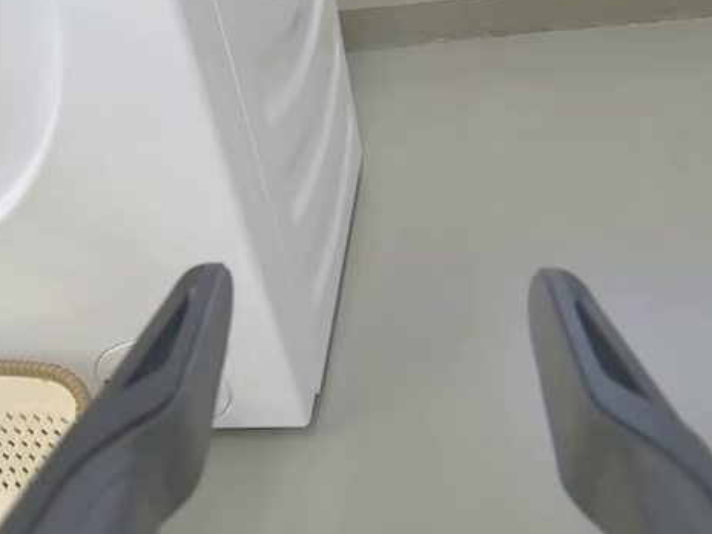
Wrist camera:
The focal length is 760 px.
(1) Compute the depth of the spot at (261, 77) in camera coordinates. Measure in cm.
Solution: Depth: 49.9 cm.
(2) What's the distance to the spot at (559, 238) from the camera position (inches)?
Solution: I'd say 29.0 in.
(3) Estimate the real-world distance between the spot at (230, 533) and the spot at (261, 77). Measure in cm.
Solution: Around 32.7 cm, point to point.
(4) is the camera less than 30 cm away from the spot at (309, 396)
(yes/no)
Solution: No
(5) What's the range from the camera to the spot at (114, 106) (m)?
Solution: Looks like 0.418 m.
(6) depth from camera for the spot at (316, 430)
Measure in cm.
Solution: Close to 61.7 cm.
